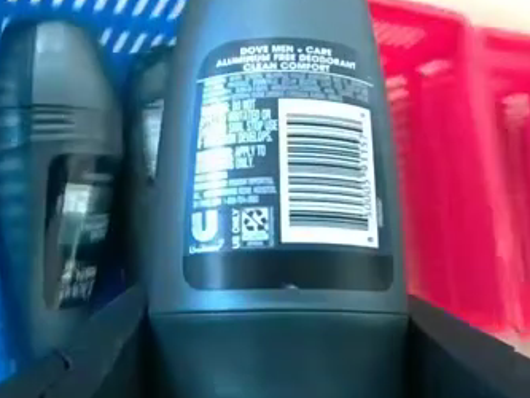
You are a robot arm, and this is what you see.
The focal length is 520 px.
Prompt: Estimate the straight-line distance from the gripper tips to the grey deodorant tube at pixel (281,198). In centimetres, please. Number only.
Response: 3.7

